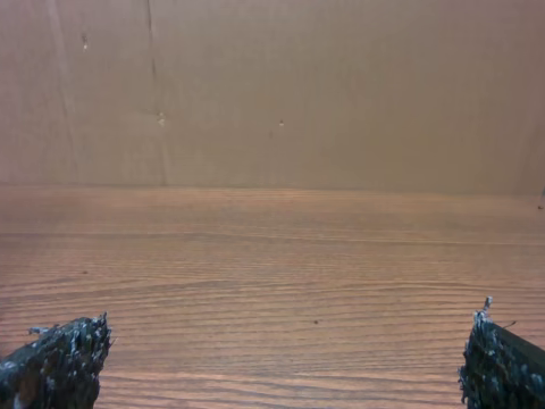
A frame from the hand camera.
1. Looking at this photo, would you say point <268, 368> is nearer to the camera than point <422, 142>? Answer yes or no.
yes
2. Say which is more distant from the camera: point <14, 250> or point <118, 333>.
Between point <14, 250> and point <118, 333>, the object deeper in the scene is point <14, 250>.
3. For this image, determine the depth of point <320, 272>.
The camera is separated from point <320, 272> by 42.0 centimetres.
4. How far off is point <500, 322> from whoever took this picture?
From the viewpoint of this photo, point <500, 322> is 34.6 centimetres away.
